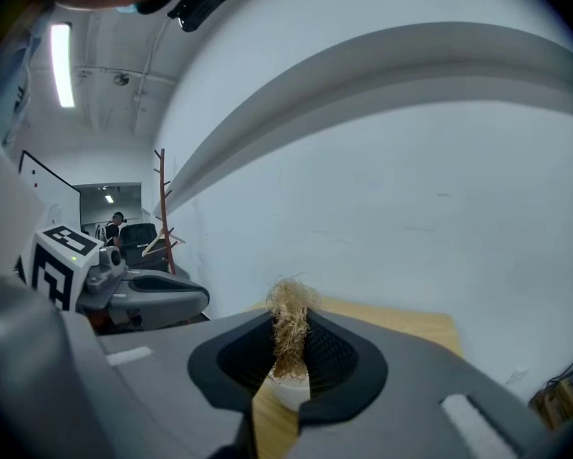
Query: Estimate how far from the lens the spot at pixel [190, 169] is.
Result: 94.2 cm
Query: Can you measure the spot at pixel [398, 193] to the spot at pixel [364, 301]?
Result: 34.6 cm
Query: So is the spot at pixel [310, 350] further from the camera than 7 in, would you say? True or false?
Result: false
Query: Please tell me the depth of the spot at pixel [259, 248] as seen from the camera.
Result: 70.0 cm
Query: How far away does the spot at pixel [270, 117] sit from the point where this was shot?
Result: 54.9 cm
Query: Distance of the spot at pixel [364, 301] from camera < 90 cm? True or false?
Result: true
